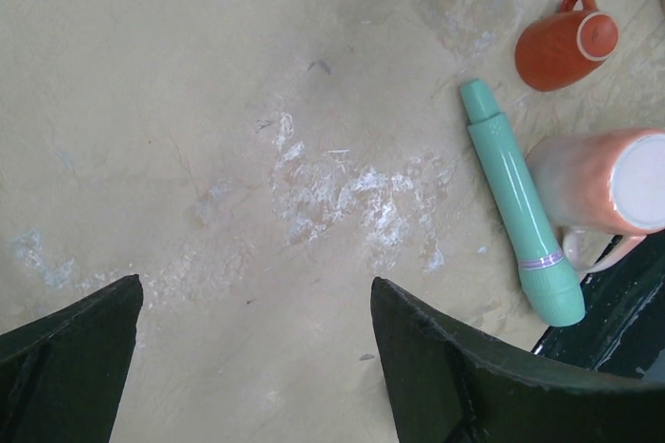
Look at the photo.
### If this photo were flipped vertically, which side would the teal tube be on, left or right?
right

### To place a caption next to the cream mug near (604, 175) outside the gap between the cream mug near (604, 175) and the gripper, should it sit to the right or left of the cream mug near (604, 175)?
right

### To centre the teal tube in view, should the wrist camera pan left or right?
right

